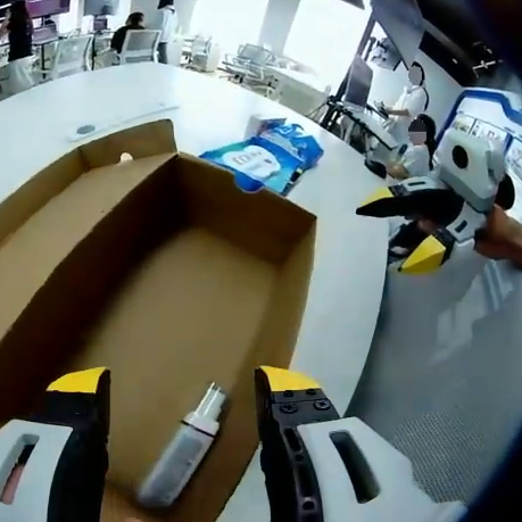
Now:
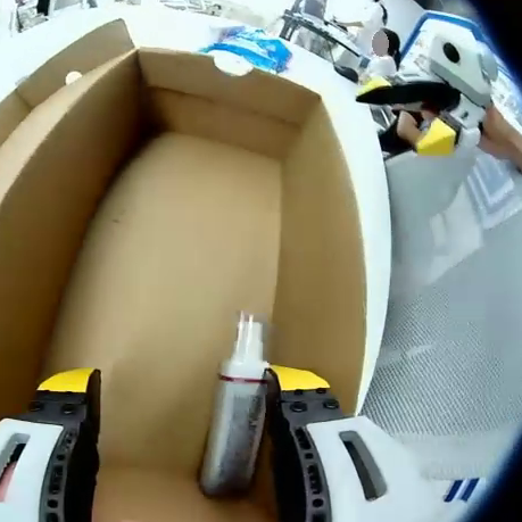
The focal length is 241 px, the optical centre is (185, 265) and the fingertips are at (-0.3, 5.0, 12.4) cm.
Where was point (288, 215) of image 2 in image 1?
[269, 316]
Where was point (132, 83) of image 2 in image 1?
[169, 181]
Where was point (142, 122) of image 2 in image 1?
[174, 212]
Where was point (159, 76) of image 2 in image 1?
[191, 180]
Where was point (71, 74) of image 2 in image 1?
[124, 154]
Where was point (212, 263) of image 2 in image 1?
[199, 342]
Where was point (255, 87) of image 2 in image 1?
[262, 204]
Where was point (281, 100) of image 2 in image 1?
[282, 218]
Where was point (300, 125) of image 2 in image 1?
[296, 240]
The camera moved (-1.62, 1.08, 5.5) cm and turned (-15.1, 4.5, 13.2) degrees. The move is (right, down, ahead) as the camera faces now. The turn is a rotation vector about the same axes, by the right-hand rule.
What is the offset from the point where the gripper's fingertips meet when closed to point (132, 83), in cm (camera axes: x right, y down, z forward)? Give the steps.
In image 1: (169, 181)
Lens distortion: too large to triangulate
Estimated depth ≈ 15.0 cm
Right of the camera ≈ -4.3 cm
Down from the camera ≈ -14.7 cm
From the fingertips = (right, down, depth) - fingertips = (-4.3, -14.7, 15.0) - (-0.3, 5.0, 12.4) = (-4.0, -19.7, 2.6) cm
Between the fingers? no
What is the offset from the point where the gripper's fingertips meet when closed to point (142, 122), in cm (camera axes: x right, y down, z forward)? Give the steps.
In image 1: (174, 212)
Lens distortion: too large to triangulate
Estimated depth ≈ 19.9 cm
Right of the camera ≈ -4.1 cm
Down from the camera ≈ -13.7 cm
From the fingertips = (right, down, depth) - fingertips = (-4.1, -13.7, 19.9) - (-0.3, 5.0, 12.4) = (-3.8, -18.7, 7.5) cm
Between the fingers? no
